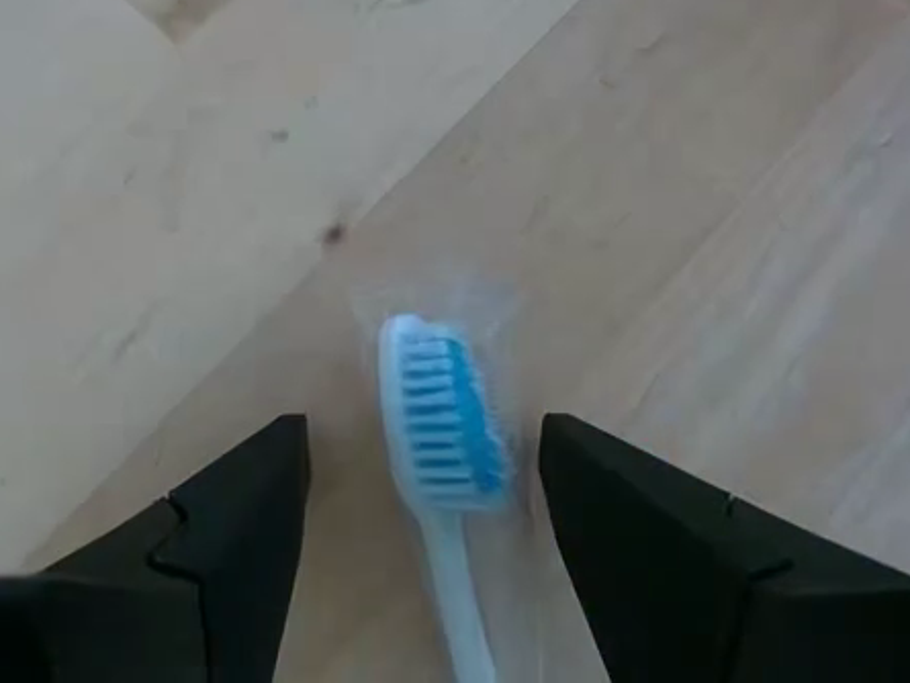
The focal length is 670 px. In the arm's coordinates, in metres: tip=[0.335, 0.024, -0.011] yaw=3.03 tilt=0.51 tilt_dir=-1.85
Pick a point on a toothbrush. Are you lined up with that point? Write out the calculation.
Toothbrush: pixel (442, 428)
Where the gripper would land: (420, 437)
Error right in the picture ≈ 0.001 m
Error up in the picture ≈ 0.002 m
Picture right, in the arm's axes = (cos(yaw), sin(yaw)) = (cos(3.03), sin(3.03)) = (-0.994, 0.111)
Picture up, in the arm's axes = (-sin(yaw), cos(yaw)) = (-0.111, -0.994)
Move = error right × picture right + error up × picture up = 0.001 × (-0.994, 0.111) + 0.002 × (-0.111, -0.994) = (-0.001, -0.002) m
New position = tip + move = (0.335, 0.024) + (-0.001, -0.002) = (0.334, 0.022) m
Distance to move = √((-0.001)² + (-0.002)²) = 0.002 m
Lined up (within 0.02 m)? 0.002 < 0.02, so yes
